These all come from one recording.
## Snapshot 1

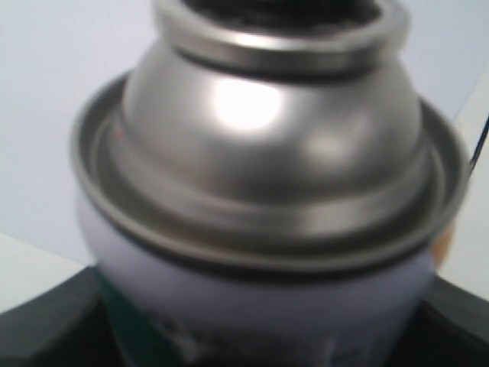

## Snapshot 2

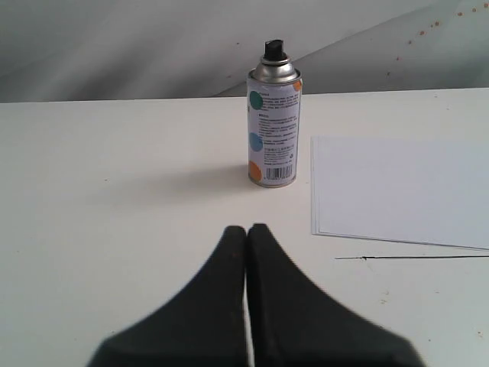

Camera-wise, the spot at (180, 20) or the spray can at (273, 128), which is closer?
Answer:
the spray can at (273, 128)
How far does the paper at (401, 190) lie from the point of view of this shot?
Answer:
44.4 cm
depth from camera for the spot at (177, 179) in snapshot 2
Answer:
47.6 cm
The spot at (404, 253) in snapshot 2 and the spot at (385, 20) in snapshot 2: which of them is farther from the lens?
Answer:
the spot at (385, 20) in snapshot 2
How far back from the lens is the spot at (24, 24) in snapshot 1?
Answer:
14.7 cm
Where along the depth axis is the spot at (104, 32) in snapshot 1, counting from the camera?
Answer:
14.2 cm
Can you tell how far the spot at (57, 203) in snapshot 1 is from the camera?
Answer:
18.0 cm
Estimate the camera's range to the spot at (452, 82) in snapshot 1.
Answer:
12.6 cm
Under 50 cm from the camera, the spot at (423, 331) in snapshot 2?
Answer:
yes
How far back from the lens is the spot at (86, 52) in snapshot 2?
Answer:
74.4 cm
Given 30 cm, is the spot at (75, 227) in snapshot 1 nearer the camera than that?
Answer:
yes
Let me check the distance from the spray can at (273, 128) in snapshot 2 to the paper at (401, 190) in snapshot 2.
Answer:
17.1 cm
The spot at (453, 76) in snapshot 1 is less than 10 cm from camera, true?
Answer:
no
